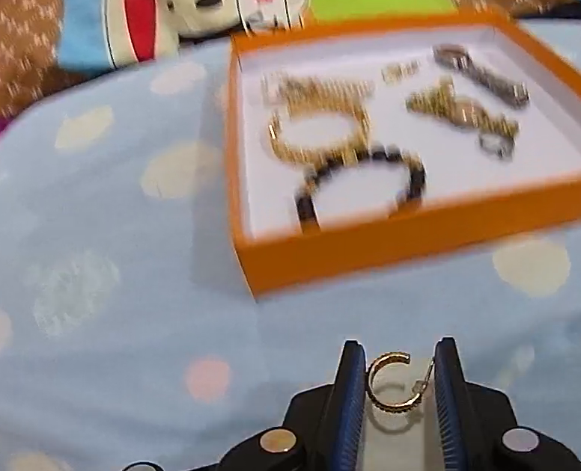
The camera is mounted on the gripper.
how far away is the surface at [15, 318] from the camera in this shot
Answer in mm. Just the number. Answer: 203
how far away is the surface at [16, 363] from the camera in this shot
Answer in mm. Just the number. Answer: 185
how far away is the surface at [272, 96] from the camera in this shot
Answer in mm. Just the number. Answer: 286
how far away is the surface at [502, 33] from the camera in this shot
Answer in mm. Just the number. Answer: 305
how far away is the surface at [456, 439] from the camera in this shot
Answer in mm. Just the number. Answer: 77
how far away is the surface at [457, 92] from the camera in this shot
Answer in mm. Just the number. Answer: 276
